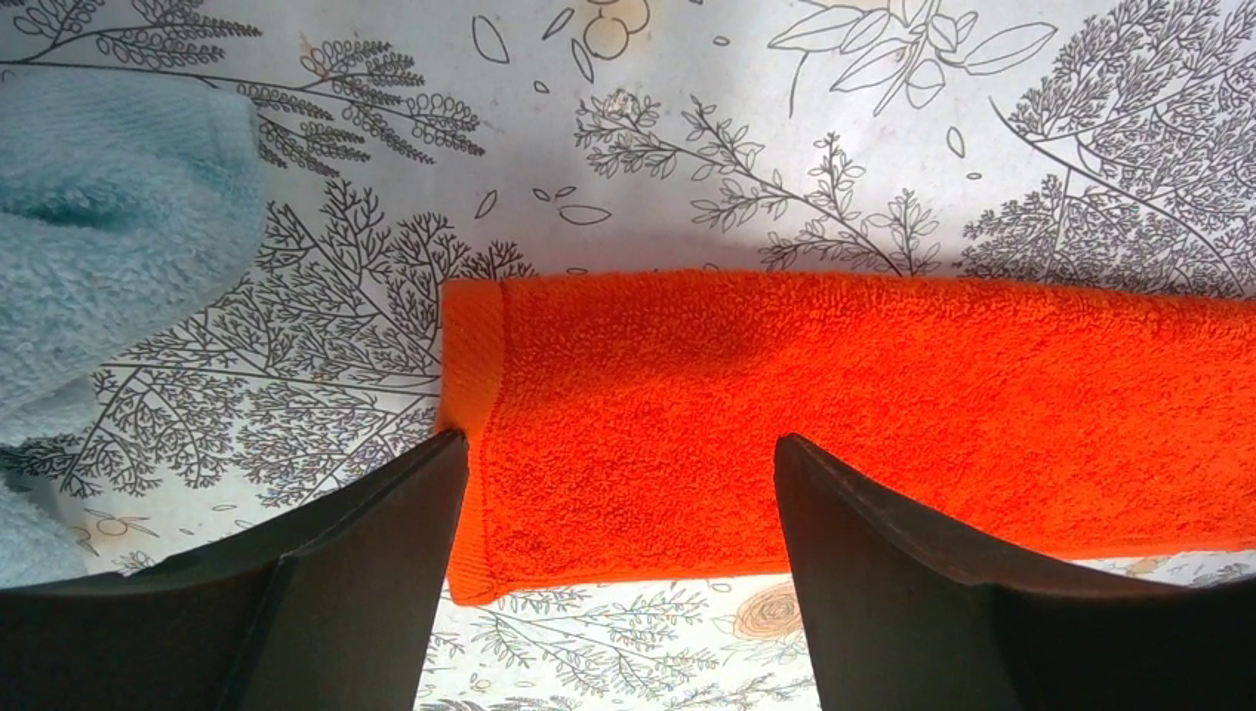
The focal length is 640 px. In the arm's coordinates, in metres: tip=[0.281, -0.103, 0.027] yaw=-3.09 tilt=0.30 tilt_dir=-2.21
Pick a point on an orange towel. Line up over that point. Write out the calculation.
Orange towel: pixel (1044, 406)
Where the gripper would land: (608, 402)
Gap right in the picture ≈ 0.135 m
Gap up in the picture ≈ -0.022 m
Picture right, in the arm's axes = (cos(yaw), sin(yaw)) = (cos(-3.09), sin(-3.09)) = (-0.999, -0.052)
Picture up, in the arm's axes = (-sin(yaw), cos(yaw)) = (0.052, -0.999)
Move = gap right × picture right + gap up × picture up = 0.135 × (-0.999, -0.052) + (-0.022) × (0.052, -0.999) = (-0.136, 0.015) m
Target = tip + move = (0.281, -0.103) + (-0.136, 0.015) = (0.145, -0.088) m
Distance to move = √((-0.136)² + 0.015²) = 0.137 m
Lined up before the move (within 0.02 m)? 0.137 ≥ 0.02, so no
